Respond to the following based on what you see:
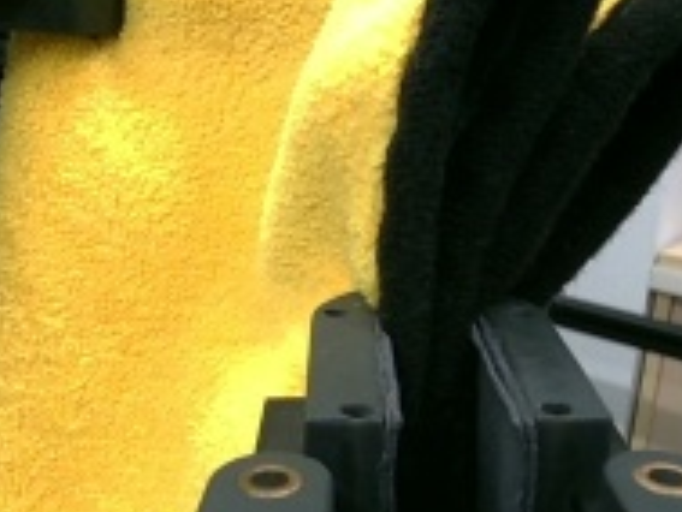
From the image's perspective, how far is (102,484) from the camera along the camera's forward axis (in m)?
0.16

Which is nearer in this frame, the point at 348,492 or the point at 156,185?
the point at 348,492

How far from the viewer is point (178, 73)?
16.0 cm

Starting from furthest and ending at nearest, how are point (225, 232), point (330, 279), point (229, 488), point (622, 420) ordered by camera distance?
point (622, 420)
point (225, 232)
point (330, 279)
point (229, 488)

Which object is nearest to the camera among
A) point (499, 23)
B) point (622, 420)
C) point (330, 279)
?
point (499, 23)

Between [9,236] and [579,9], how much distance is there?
124 mm

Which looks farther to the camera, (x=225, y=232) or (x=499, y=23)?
(x=225, y=232)

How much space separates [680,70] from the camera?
104 mm

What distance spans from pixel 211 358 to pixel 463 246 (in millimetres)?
66

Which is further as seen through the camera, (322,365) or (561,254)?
(561,254)

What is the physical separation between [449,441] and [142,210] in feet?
0.29

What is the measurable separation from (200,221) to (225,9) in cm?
4.1

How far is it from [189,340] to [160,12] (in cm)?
6.7

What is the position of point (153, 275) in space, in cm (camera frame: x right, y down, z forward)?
(-3.7, 0.4, 15.5)

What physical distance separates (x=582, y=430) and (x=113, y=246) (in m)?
0.11

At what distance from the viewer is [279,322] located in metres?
0.13

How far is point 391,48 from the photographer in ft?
0.31

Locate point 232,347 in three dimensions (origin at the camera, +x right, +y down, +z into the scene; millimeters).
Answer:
(-19, 17, 141)

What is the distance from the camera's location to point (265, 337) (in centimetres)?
13.4

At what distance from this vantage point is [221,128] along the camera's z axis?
155mm

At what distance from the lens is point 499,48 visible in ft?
0.31

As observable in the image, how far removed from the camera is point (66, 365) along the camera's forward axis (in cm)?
15.9

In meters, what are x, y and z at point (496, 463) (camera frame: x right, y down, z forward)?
(0.017, 0.023, 0.084)
